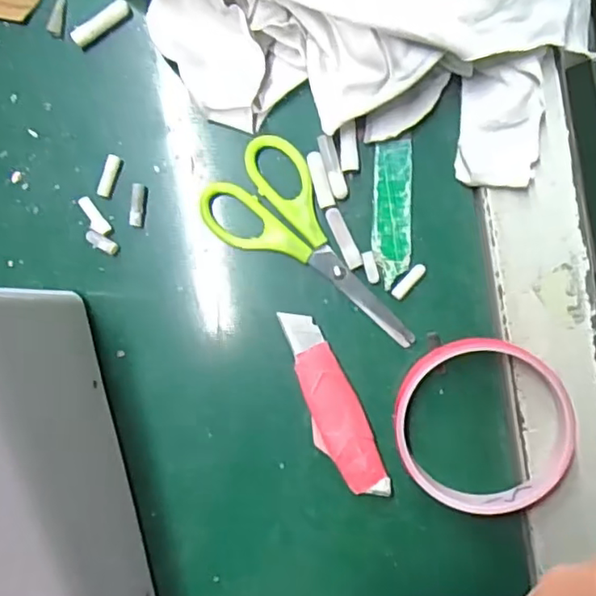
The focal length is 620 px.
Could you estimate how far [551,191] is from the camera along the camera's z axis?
1.027 feet

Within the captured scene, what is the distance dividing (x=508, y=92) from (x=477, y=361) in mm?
135

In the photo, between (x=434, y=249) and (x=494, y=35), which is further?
(x=434, y=249)

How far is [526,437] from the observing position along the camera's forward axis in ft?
1.02

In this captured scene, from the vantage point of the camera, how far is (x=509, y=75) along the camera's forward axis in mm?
302

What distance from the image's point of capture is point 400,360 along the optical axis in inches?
12.64

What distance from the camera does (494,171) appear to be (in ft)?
1.01

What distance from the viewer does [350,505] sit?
318 millimetres

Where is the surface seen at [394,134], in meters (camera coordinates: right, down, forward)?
(0.050, -0.084, 0.318)

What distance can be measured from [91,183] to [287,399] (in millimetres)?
155

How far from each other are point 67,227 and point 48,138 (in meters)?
0.05

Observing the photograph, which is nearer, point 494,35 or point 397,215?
point 494,35

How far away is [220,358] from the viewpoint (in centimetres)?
32.5

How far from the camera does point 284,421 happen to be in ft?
1.06

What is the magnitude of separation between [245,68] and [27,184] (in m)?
0.13

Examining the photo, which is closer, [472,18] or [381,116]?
[472,18]

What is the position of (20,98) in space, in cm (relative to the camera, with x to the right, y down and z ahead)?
(-15.0, -10.7, 33.3)

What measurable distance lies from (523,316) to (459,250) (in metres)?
0.05

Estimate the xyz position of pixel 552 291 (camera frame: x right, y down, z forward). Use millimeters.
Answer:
(129, -3, 313)

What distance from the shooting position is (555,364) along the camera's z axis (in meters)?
0.31

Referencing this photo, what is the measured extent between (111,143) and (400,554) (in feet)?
0.87
